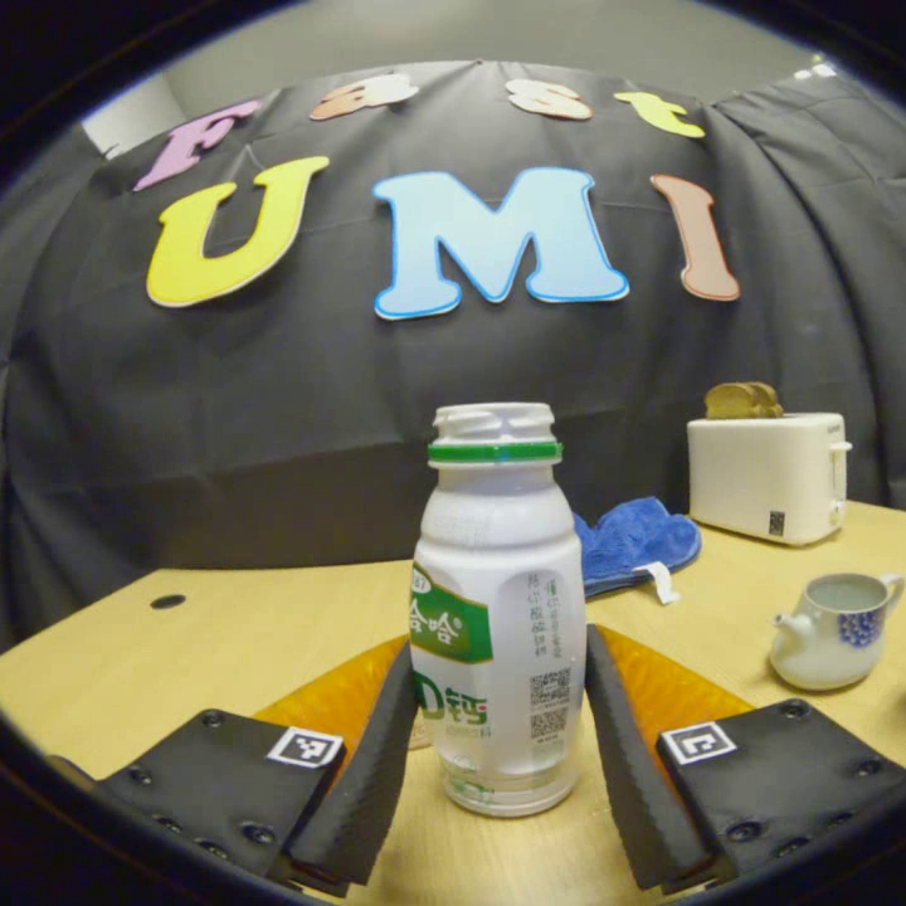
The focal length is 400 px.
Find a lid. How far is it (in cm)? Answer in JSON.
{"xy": [491, 432], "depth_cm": 10.5}
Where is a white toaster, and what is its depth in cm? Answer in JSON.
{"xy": [765, 461], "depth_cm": 43.3}
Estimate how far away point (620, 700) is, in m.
0.082
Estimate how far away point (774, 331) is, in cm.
65.1
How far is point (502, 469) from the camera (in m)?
0.103
